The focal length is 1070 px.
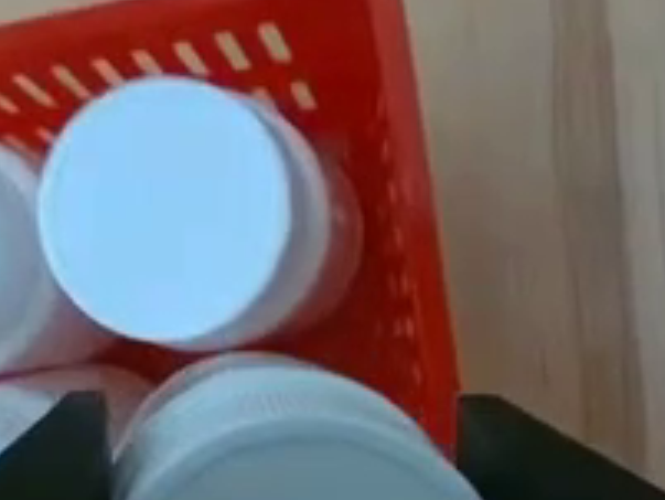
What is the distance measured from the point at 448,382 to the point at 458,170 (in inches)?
2.77

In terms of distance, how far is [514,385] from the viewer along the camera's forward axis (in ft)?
0.731

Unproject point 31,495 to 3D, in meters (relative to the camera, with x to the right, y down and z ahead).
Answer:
(-0.023, 0.018, 0.078)

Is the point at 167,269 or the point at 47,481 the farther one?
the point at 167,269

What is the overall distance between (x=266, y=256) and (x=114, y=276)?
0.023 meters

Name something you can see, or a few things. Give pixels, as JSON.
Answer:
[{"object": "red basket", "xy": [395, 243]}]

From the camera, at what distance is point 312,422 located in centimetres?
9.5

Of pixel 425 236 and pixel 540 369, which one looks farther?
pixel 540 369

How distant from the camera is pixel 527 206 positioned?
0.224 metres

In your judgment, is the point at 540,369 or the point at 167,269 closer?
the point at 167,269

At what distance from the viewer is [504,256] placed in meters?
0.224

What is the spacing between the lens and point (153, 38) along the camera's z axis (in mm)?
165

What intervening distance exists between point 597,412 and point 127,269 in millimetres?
110

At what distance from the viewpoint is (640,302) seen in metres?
0.221

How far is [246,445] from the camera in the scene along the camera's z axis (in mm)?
94

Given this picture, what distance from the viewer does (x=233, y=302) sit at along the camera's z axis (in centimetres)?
15.2

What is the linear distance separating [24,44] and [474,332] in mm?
109

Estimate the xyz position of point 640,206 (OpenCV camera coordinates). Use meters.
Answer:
(0.060, -0.008, 0.222)
